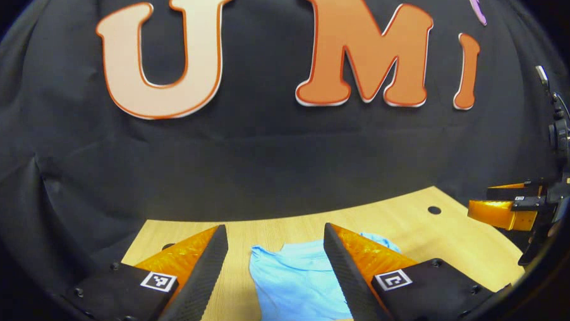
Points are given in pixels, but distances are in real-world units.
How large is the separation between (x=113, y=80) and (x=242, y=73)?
307mm

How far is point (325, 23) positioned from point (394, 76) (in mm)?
207

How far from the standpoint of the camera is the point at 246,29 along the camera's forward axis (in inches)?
11.89

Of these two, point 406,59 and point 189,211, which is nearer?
point 406,59

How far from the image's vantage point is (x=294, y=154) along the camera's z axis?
47.2 centimetres

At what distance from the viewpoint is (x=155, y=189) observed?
468 millimetres

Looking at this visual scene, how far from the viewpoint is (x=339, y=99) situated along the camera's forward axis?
39.8 centimetres

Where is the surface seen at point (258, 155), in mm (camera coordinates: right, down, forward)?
(-60, -13, 459)

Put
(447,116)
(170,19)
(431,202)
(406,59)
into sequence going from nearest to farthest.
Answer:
(170,19) → (406,59) → (447,116) → (431,202)

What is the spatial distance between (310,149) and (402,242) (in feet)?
1.340

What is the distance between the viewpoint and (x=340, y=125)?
442 mm

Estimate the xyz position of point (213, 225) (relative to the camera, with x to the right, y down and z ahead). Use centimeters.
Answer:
(-21.7, 23.0, 57.2)

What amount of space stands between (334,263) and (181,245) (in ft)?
0.342

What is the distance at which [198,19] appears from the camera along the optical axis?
0.271 meters

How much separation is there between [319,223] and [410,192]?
1.233ft

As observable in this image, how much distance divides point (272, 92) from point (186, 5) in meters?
0.283

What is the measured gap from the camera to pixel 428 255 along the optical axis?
38.8 cm

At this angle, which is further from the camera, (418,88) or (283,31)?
(418,88)

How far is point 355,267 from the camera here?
9.4 centimetres

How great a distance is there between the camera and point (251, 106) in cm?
38.9

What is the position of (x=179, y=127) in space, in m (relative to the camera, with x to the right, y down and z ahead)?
(-0.227, -0.078, 0.389)

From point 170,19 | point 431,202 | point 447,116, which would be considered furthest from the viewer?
point 431,202

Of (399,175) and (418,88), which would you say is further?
(399,175)
